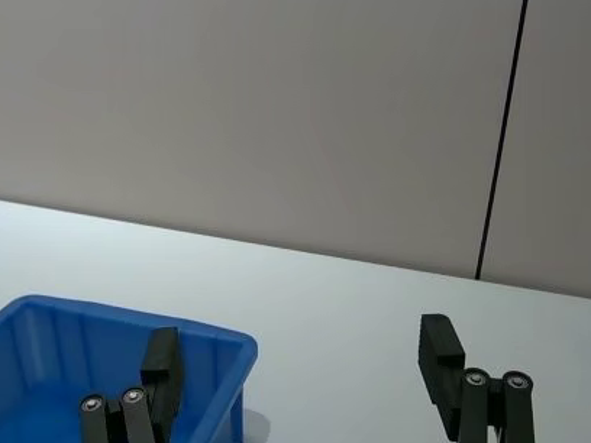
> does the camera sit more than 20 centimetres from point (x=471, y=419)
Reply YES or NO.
NO
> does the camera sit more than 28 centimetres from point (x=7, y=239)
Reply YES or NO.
YES
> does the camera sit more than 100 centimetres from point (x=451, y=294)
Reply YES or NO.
NO
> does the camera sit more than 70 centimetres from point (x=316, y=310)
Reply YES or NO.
NO
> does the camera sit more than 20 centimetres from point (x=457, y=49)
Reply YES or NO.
YES
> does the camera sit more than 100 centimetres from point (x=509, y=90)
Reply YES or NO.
NO
